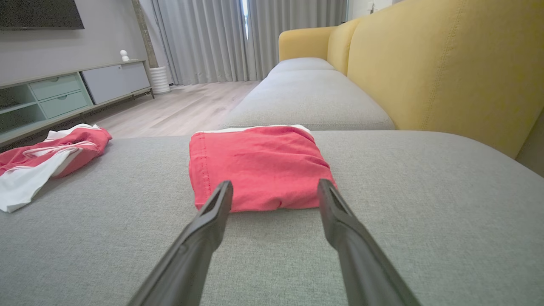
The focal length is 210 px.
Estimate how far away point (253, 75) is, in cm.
356.9
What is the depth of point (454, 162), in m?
0.313
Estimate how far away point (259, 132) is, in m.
0.289
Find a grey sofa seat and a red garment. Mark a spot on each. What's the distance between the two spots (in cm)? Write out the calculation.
Grey sofa seat: pixel (444, 199), depth ≈ 24.3 cm
Red garment: pixel (267, 157), depth ≈ 24.5 cm
Difference across the image ≈ 21.6 cm
Depth difference = 24.5 − 24.3 = 0.2 cm
Total distance = √(difference across the image² + depth difference²) = √(21.6² + 0.2²) = 21.6 cm
